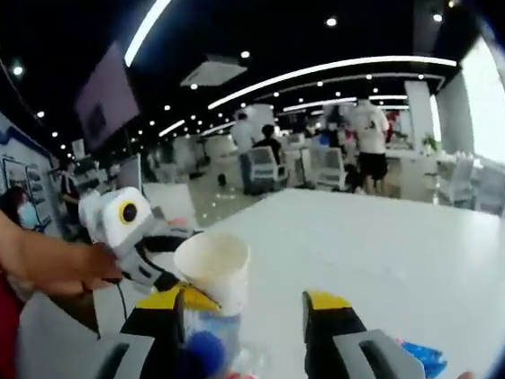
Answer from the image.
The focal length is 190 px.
**If a laser pointer held at the white strip @ 311,69 put its dot on the paper cup @ 211,260, in which direction across the image was it shining, right or left?**
Left.

**Which way should a wrist camera swing, right or left, to re-center its view from the paper cup @ 211,260 to the white strip @ 311,69?**
Right.

**With y measured upward from the image's bottom edge, which of the paper cup @ 211,260 or the white strip @ 311,69 comes first when sorting by y ascending?**
The paper cup.

